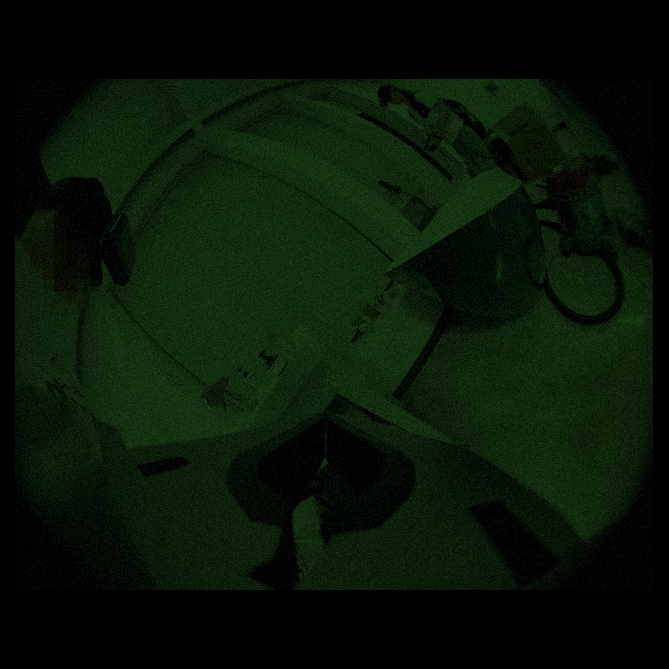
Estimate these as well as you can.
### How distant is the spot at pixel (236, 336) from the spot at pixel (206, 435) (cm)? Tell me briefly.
The distance is about 70.5cm.

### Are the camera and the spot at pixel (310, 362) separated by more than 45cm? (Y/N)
N

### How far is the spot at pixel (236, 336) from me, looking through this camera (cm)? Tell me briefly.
Roughly 88.7cm from the viewpoint.

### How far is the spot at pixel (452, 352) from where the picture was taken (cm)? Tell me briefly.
Somewhere near 81.5cm.

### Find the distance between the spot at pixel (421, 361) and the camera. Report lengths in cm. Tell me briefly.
Somewhere near 94.7cm.

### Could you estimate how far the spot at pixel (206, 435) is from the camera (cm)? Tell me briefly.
Depth: 71.3cm.

